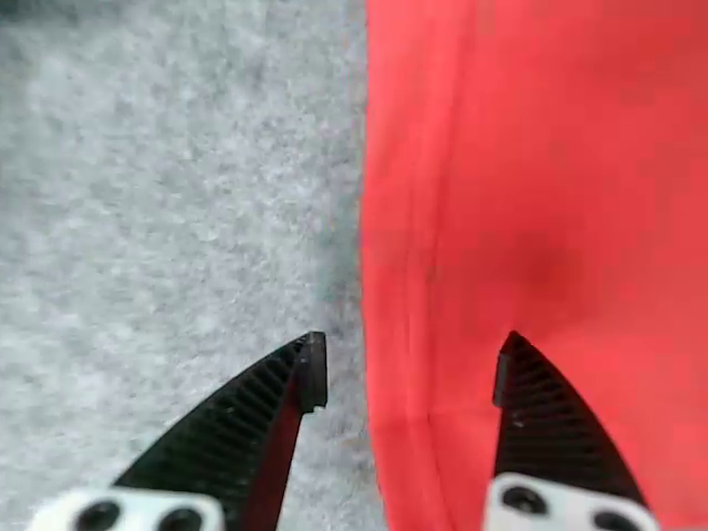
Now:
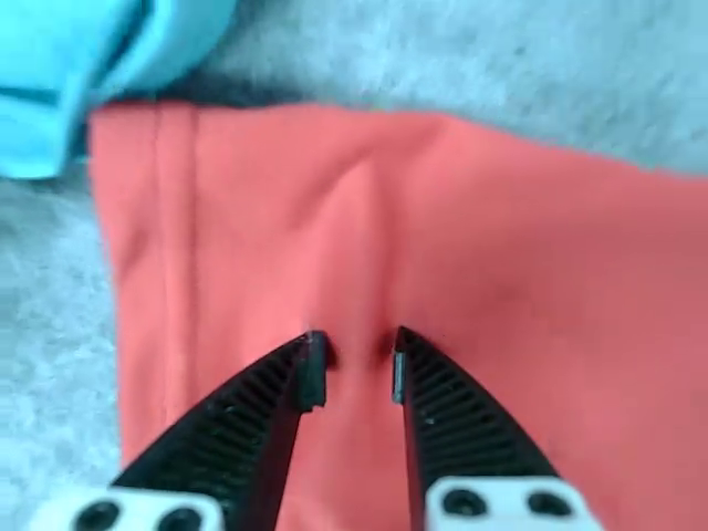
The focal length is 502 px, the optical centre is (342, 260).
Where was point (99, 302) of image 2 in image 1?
[82, 154]
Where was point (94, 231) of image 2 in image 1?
[63, 62]
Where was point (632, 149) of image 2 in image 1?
out of view
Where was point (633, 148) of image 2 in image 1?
out of view
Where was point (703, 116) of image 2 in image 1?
out of view
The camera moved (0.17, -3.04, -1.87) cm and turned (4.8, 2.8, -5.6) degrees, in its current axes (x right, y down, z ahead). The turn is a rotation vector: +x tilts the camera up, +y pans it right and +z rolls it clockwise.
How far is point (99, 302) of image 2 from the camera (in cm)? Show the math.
Match in image 1: (82, 154)
Lens distortion: small
With the camera's turn undone = (82, 154) rotated by (-4.8, -2.8, 5.6) degrees = (64, 169)
Shift in y = 169 − 302 = -133 px
Pixels from centre = 169 − 260 = -91 px
Depth = (focal length × move down − pixels from centre × move ahead) / shift = (502 × (-3.04) − (-91) × (-1.87)) / (-133) = (-1526.08 − 170.17) / (-133) = -1696.25 / (-133) = 12.8 cm
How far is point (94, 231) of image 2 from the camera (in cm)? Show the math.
Match in image 1: (63, 62)
Lens distortion: small
With the camera's turn undone = (63, 62) rotated by (-4.8, -2.8, 5.6) degrees = (58, 77)
Shift in y = 77 − 231 = -154 px
Pixels from centre = 77 − 260 = -183 px
Depth = (focal length × move down − pixels from centre × move ahead) / shift = (502 × (-3.04) − (-183) × (-1.87)) / (-154) = (-1526.08 − 342.21) / (-154) = -1868.29 / (-154) = 12.1 cm
